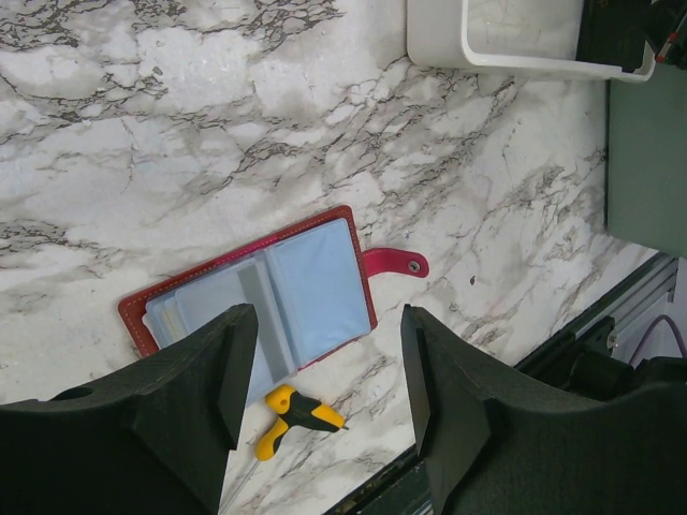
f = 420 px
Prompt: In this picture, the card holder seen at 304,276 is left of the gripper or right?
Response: left

